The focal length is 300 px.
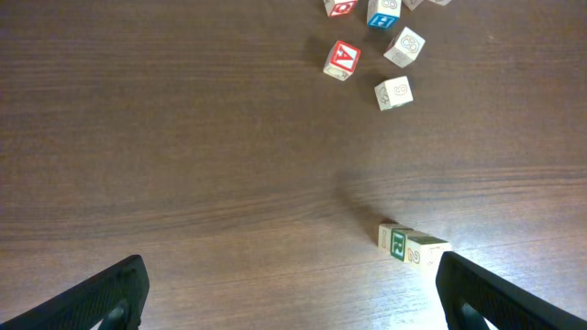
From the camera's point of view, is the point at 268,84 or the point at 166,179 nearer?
the point at 166,179

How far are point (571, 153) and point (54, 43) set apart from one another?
675 millimetres

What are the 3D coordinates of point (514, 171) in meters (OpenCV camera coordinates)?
(0.302, 0.009, 0.406)

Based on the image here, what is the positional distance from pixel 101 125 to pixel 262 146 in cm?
17.7

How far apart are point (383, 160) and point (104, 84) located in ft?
1.103

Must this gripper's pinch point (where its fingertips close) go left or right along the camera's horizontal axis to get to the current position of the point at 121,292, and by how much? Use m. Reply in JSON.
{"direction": "left", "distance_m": 0.046}

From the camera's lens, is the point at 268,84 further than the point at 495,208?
No

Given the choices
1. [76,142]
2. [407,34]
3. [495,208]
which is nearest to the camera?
[76,142]

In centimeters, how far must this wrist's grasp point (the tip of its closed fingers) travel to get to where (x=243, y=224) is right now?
25.7

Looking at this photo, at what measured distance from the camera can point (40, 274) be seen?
0.307m

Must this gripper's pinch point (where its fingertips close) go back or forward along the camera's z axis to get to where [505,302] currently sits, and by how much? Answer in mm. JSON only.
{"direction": "back", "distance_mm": 28}

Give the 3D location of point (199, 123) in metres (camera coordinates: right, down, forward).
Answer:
(-0.109, -0.048, 0.340)

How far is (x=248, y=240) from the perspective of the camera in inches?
13.52

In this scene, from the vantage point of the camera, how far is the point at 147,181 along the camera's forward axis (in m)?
0.328

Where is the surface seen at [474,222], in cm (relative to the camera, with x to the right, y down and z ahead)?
(23.9, 7.5, 39.3)

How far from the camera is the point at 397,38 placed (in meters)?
0.352

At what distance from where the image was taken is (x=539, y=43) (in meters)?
0.421

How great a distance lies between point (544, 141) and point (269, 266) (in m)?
0.417

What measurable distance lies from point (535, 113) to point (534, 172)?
0.276 feet

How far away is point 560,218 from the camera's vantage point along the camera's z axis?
0.415 meters

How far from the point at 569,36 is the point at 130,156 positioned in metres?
0.616

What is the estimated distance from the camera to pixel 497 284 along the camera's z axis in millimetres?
72

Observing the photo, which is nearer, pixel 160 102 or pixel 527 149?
pixel 160 102

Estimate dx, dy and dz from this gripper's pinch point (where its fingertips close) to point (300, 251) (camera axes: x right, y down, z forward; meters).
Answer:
(0.008, 0.068, 0.258)

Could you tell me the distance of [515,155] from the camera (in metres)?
0.407

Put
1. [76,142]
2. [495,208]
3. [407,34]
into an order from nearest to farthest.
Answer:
1. [76,142]
2. [407,34]
3. [495,208]

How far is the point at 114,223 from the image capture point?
0.321 m
